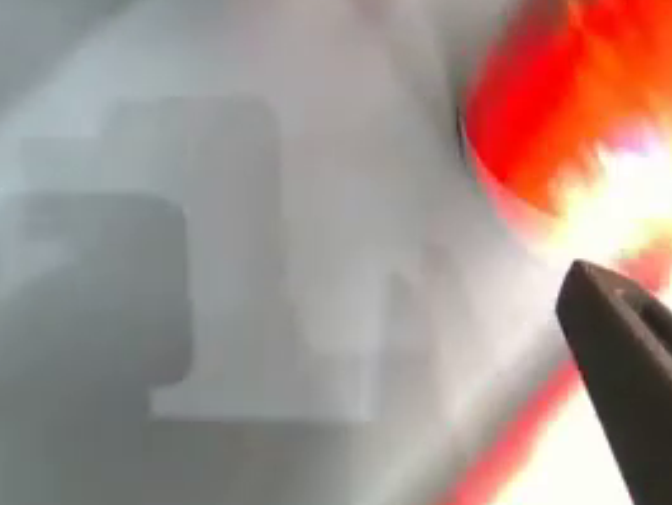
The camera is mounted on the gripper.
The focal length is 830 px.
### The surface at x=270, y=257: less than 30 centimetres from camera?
yes

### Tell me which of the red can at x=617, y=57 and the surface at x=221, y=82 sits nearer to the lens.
the red can at x=617, y=57

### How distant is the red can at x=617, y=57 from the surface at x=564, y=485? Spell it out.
nine centimetres

